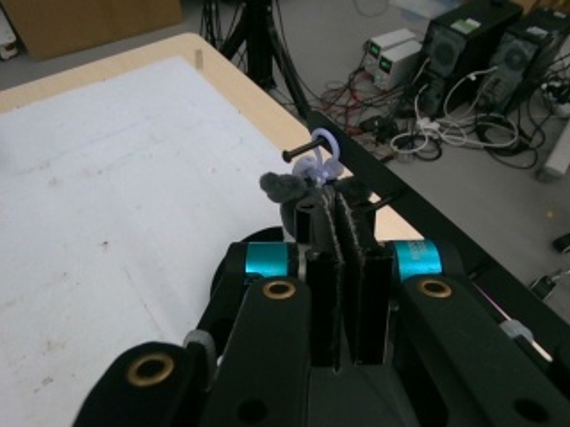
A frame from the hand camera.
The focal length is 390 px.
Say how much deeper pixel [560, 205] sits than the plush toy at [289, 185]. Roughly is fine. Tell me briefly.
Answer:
Just about 102 centimeters.
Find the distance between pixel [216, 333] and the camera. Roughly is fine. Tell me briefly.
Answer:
Maybe 7 centimeters.
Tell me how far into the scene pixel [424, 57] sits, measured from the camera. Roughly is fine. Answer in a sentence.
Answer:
The depth is 148 centimeters.
